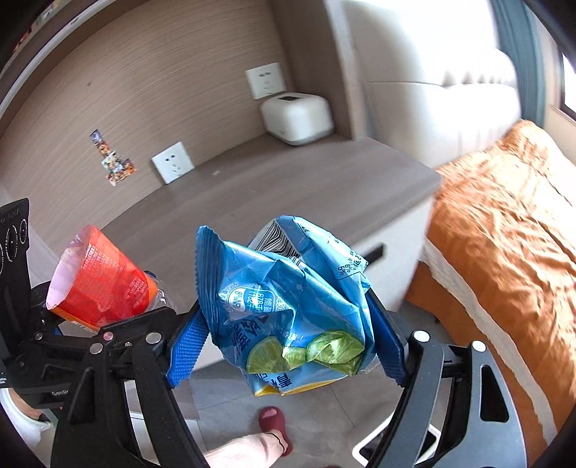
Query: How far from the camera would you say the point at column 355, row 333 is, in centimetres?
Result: 8.0 centimetres
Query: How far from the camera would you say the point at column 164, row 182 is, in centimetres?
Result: 51.4 centimetres
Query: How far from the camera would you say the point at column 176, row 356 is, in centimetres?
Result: 6.6 centimetres
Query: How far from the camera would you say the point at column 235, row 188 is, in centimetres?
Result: 38.9 centimetres
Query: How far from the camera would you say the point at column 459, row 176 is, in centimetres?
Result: 55.7 centimetres
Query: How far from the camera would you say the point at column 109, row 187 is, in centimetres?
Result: 44.0 centimetres
